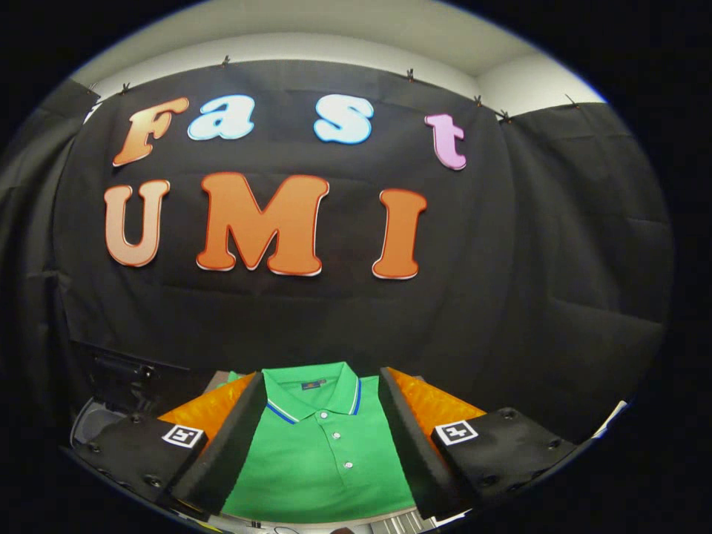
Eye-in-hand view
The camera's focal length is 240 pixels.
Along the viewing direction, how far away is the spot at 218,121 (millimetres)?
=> Roughly 542 millimetres from the viewpoint.
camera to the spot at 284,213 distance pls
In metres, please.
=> 0.645 metres.
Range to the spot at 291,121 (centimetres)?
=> It's roughly 60.8 centimetres from the lens.
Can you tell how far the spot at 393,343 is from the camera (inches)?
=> It's roughly 31.0 inches from the lens.
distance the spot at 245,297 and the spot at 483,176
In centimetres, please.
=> I'd say 101.6 centimetres.
